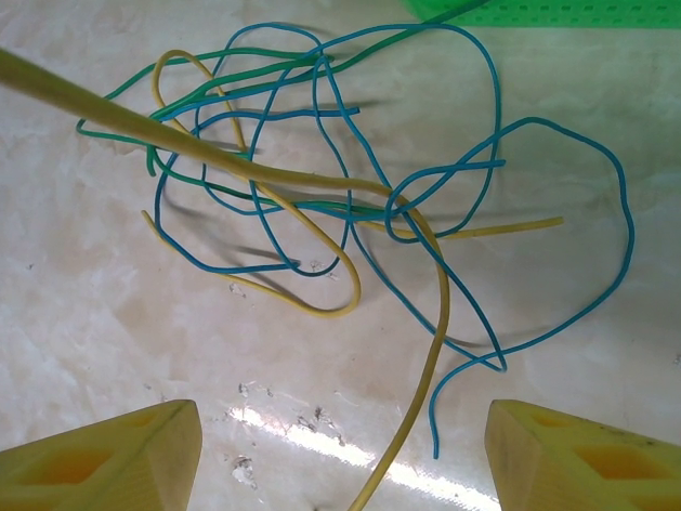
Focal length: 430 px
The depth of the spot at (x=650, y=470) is 0.064 m.
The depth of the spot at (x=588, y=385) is 0.168 m.
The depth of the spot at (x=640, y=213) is 0.166 m.
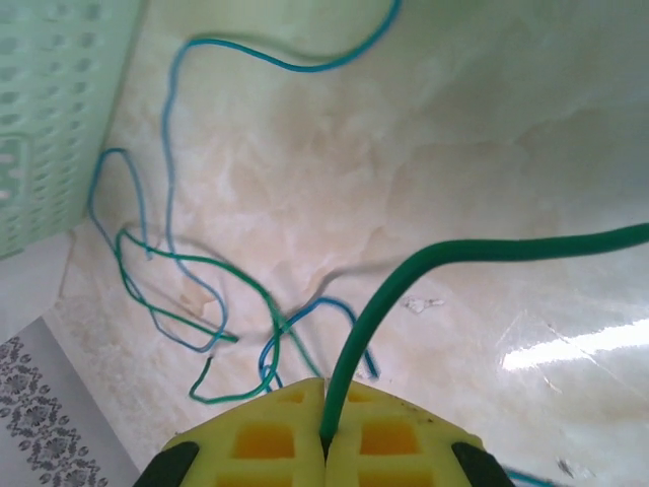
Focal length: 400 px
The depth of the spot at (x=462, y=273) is 0.126 m.
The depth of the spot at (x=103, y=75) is 0.192 m.
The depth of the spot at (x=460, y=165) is 0.113 m.
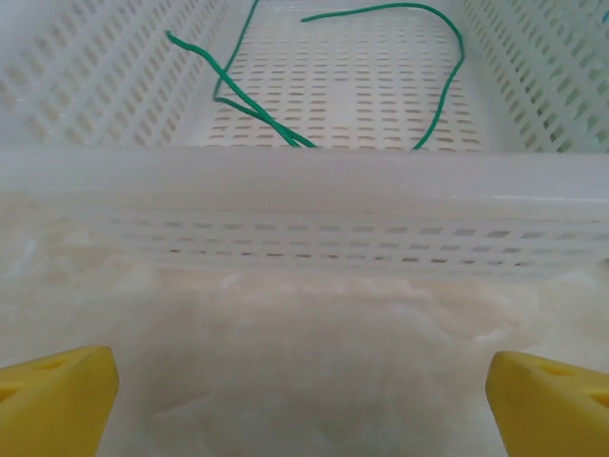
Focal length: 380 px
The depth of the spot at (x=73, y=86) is 0.155 m.
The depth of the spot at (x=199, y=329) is 0.167 m.
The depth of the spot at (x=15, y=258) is 0.196 m.
